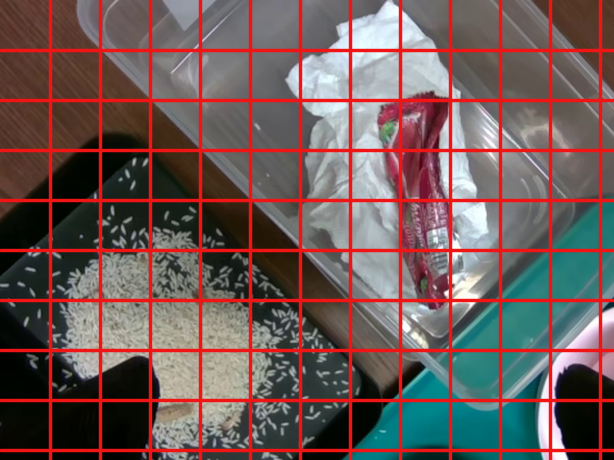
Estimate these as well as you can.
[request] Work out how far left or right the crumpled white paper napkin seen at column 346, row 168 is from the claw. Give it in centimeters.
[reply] 0.8 centimeters left
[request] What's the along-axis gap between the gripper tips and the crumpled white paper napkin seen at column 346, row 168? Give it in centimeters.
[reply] approx. 19.5 centimeters
